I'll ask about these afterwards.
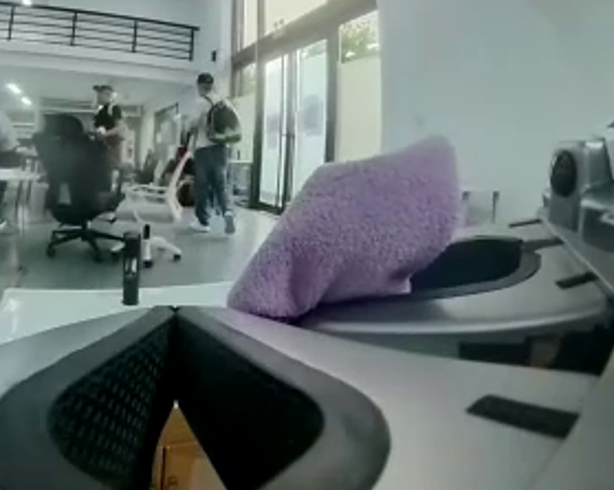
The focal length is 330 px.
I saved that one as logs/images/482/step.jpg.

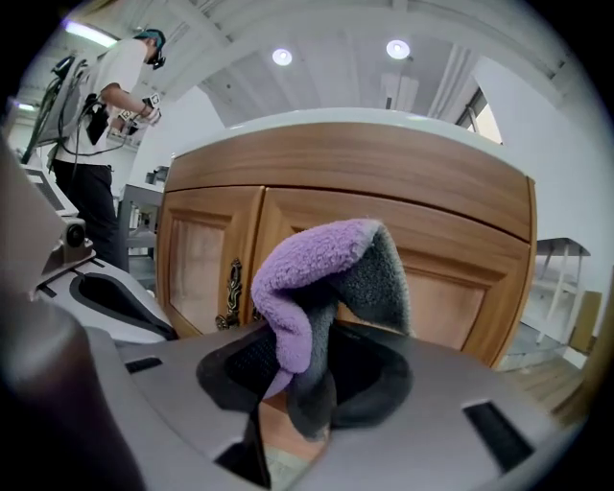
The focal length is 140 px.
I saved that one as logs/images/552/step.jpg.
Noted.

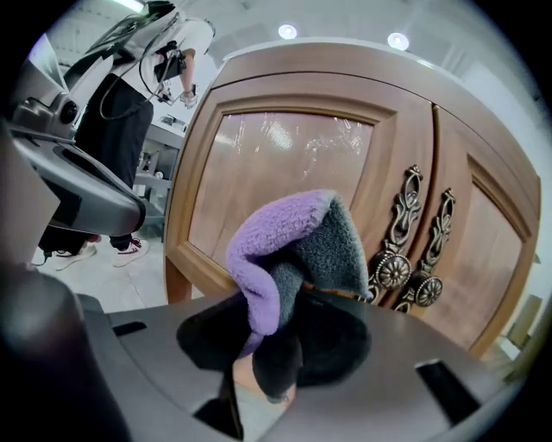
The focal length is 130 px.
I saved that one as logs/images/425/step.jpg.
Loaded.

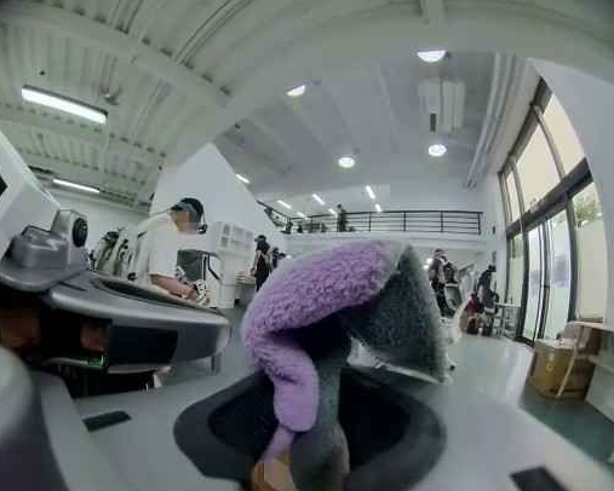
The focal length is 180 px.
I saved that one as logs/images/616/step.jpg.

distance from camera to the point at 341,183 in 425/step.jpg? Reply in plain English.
0.09 m from the camera.
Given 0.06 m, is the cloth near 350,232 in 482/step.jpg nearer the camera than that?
no
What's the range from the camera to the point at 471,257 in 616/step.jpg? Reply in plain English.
Its depth is about 3.90 m.
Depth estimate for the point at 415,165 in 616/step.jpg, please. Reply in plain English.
I'd estimate 4.62 m.
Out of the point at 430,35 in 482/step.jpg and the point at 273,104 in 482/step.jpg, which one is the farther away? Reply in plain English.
I think the point at 273,104 in 482/step.jpg.
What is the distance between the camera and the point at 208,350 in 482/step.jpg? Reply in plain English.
Close to 0.10 m.
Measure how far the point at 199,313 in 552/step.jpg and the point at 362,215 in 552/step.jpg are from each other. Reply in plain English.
Around 0.26 m, point to point.
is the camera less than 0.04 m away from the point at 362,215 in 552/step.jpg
no
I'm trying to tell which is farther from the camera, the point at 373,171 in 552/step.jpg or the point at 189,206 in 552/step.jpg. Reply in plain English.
I think the point at 189,206 in 552/step.jpg.
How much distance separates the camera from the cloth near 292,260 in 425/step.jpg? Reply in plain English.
The camera is 0.09 m from the cloth near 292,260 in 425/step.jpg.
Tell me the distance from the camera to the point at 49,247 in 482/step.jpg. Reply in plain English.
I'd say 1.95 m.
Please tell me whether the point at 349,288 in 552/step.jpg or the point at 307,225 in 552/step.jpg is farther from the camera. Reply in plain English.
It's the point at 307,225 in 552/step.jpg.
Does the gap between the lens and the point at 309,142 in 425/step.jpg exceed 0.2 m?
no
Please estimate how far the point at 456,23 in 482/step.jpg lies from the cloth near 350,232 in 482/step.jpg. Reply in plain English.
approx 2.77 m
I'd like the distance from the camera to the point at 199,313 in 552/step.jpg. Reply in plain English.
I'd estimate 0.19 m.
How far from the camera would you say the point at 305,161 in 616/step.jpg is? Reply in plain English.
Estimated at 5.54 m.
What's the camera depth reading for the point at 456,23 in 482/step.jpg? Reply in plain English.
Its depth is about 2.15 m.
